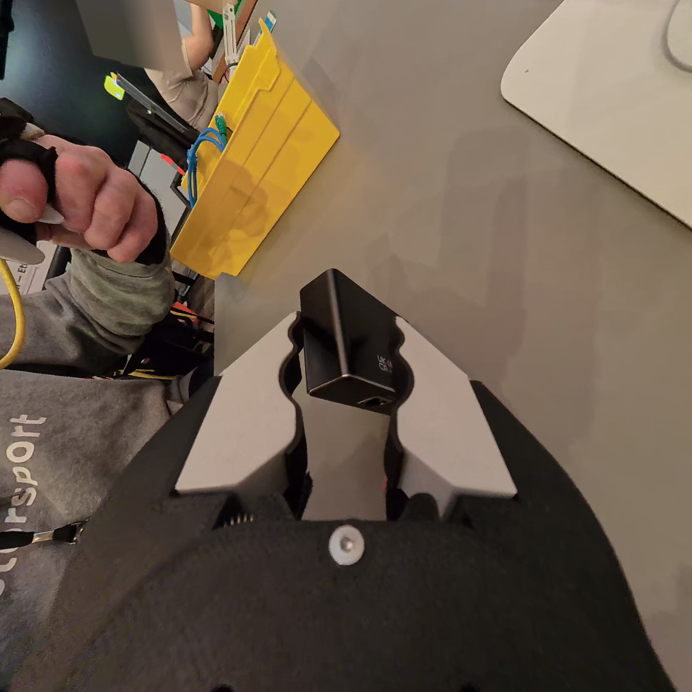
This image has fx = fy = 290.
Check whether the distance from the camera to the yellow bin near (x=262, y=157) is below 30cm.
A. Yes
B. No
B
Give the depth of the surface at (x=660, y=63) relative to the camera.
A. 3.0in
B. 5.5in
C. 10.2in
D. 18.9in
B
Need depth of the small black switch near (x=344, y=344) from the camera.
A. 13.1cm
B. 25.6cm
A
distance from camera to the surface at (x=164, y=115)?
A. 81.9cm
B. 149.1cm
B
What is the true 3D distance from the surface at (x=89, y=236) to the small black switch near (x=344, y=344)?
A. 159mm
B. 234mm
B
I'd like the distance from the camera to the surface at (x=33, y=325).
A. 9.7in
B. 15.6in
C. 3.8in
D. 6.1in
B
